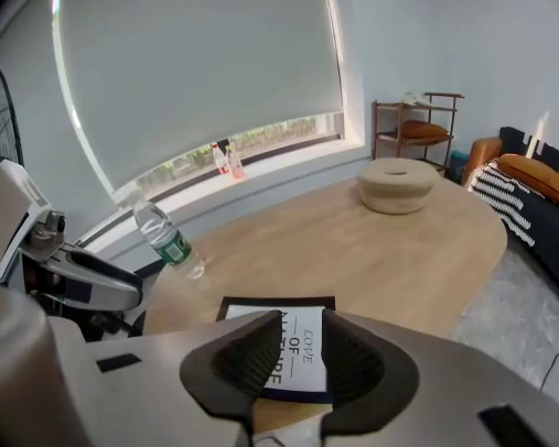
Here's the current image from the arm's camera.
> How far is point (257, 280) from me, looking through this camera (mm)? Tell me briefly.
Point (257, 280) sits about 352 mm away.
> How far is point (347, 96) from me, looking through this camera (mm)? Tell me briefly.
Point (347, 96) sits about 1088 mm away.
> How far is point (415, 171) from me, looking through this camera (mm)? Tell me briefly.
Point (415, 171) sits about 370 mm away.
